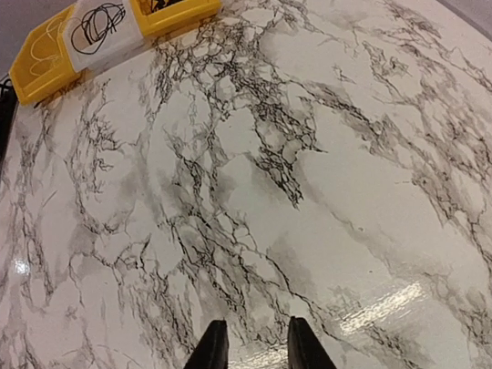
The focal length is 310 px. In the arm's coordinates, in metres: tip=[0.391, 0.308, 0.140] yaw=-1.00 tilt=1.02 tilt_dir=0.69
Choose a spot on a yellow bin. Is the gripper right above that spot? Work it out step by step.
Yellow bin: pixel (203, 5)
Going straight down, the gripper lands at: (295, 340)
Gap right in the picture ≈ -0.087 m
Gap up in the picture ≈ 0.399 m
Picture right, in the arm's axes = (cos(yaw), sin(yaw)) = (cos(-1.00), sin(-1.00)) = (0.540, -0.841)
Picture up, in the arm's axes = (-sin(yaw), cos(yaw)) = (0.841, 0.540)
Move = gap right · picture right + gap up · picture up = -0.087 · (0.540, -0.841) + 0.399 · (0.841, 0.540) = (0.289, 0.289) m
Target = tip + move = (0.391, 0.308) + (0.289, 0.289) = (0.680, 0.597) m
Distance to move = √(0.289² + 0.289²) = 0.409 m
Lined up (within 0.02 m)? 0.409 ≥ 0.02, so no
